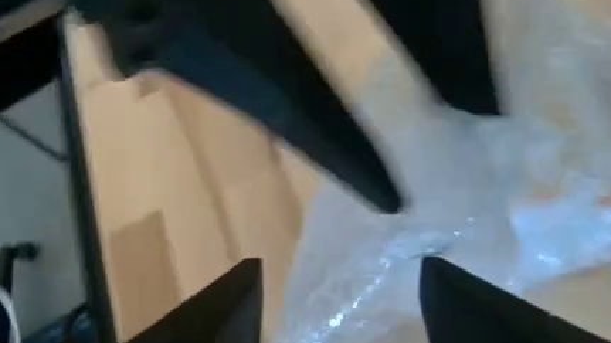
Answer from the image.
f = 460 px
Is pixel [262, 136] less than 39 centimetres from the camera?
Yep.

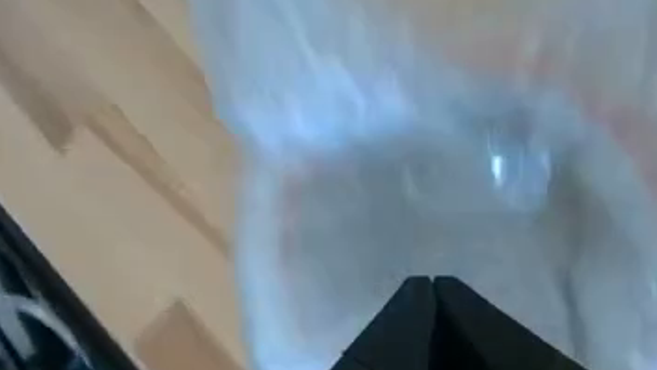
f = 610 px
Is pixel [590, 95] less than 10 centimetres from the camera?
Nope.

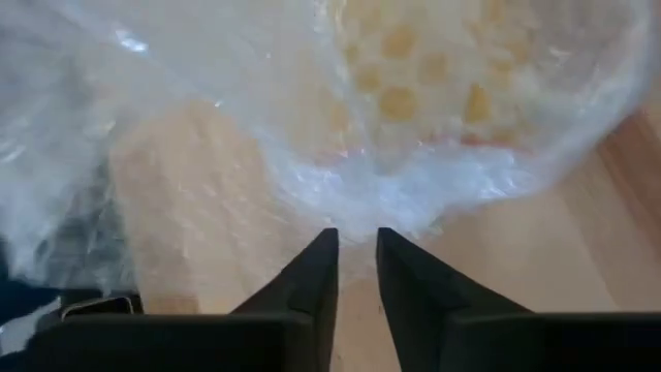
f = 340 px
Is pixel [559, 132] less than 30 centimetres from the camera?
Yep.

